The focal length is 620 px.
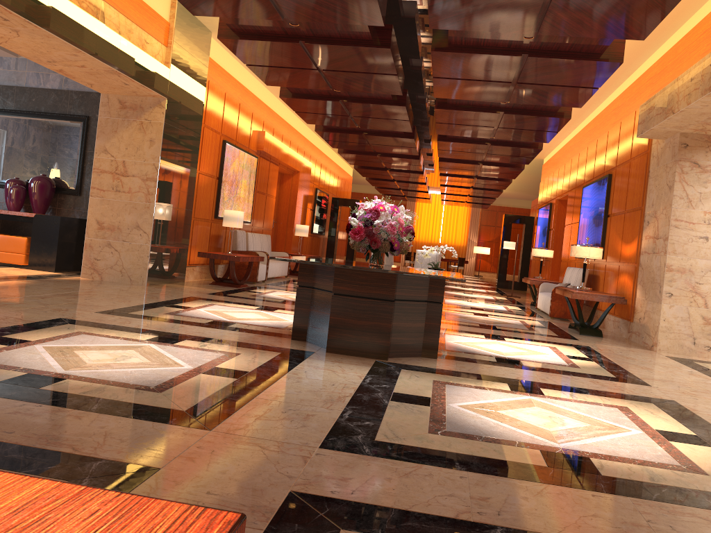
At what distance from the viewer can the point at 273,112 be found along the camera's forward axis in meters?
14.4

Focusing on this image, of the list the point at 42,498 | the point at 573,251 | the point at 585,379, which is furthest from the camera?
the point at 573,251

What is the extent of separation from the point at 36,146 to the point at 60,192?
0.92 metres

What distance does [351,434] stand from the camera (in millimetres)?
2974

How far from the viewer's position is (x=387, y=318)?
5.04m

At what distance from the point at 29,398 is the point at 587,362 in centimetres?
500

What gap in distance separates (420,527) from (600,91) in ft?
35.3

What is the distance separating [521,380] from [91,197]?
22.7 ft

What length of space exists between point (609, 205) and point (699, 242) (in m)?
2.94

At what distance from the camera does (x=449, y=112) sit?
33.5ft

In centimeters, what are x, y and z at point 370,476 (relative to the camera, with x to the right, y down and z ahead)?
(6, 94, 246)

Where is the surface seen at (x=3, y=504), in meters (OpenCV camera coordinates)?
(-0.45, 0.34, 0.79)

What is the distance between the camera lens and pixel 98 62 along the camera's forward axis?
725 cm

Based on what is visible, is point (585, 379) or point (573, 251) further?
point (573, 251)

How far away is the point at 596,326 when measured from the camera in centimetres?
873

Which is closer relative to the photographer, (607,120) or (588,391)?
(588,391)

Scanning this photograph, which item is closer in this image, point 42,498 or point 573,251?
point 42,498

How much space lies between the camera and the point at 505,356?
596 centimetres

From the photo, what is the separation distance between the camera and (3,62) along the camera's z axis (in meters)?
10.5

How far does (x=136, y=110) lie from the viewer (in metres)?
8.98

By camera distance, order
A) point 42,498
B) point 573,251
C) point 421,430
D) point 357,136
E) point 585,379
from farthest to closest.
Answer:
1. point 357,136
2. point 573,251
3. point 585,379
4. point 421,430
5. point 42,498

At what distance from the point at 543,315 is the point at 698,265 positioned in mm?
3987

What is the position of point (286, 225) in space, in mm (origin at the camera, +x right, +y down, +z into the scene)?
(-1875, -453, 16701)
